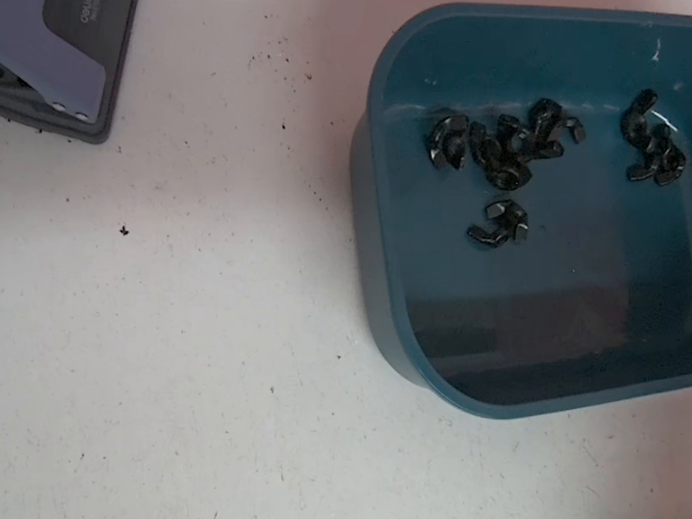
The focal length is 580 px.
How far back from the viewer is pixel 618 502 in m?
0.318

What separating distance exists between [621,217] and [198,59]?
0.822ft

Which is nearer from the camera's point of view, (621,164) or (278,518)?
(278,518)

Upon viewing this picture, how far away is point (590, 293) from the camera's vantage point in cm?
33.4

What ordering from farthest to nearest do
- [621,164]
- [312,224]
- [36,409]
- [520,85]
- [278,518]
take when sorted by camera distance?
[621,164], [520,85], [312,224], [278,518], [36,409]

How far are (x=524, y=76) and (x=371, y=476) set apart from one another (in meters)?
0.208

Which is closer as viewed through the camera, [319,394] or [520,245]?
[319,394]

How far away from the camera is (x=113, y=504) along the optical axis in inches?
9.39

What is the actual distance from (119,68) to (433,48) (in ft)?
0.464

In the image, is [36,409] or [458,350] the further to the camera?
[458,350]

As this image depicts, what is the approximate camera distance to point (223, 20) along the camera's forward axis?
0.294 metres

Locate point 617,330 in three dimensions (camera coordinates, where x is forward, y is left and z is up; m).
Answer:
(0.336, -0.156, -0.040)

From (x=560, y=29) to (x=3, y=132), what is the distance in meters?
0.251

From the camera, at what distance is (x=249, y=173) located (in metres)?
0.284

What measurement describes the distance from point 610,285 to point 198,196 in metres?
0.234

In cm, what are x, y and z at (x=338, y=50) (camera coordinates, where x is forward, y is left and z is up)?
(31.1, 0.5, 9.9)

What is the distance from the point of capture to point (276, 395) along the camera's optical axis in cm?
26.9

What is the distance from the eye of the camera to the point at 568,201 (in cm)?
34.1

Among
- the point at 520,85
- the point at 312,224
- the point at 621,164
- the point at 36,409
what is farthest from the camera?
the point at 621,164

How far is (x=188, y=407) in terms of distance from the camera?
25.6 centimetres

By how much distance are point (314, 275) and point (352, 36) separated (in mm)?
120

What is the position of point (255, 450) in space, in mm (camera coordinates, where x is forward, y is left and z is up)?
(261, 42, -84)

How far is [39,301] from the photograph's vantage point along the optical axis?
244mm
